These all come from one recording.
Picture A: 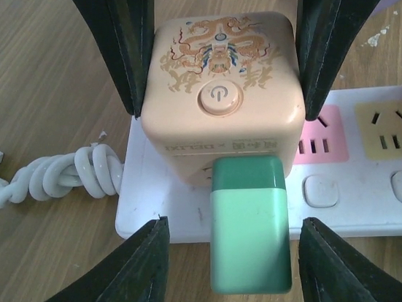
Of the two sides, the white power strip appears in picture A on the right.
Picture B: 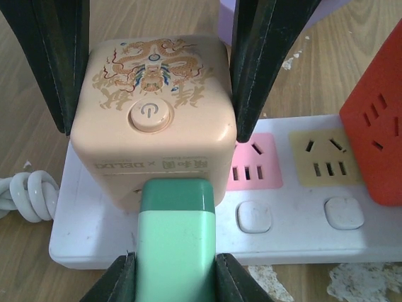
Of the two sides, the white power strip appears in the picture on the right.
